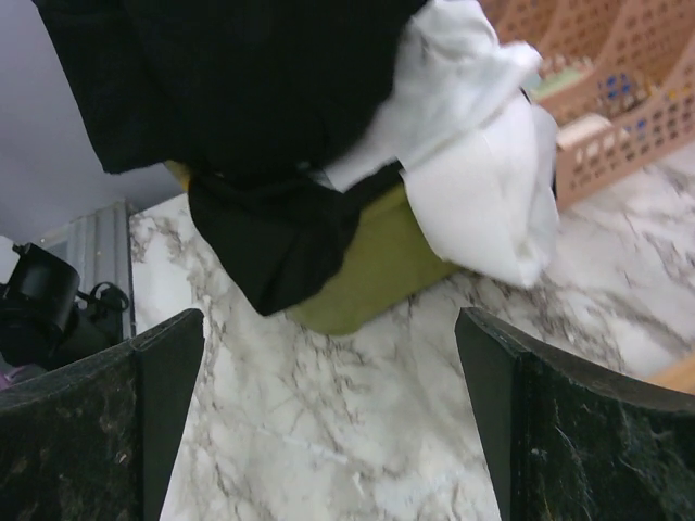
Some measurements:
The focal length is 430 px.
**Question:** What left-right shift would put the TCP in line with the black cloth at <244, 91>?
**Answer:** Left: 50 mm.

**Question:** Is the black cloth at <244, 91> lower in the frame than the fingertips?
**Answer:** No.

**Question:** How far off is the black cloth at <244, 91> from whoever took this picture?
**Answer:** 240 mm.

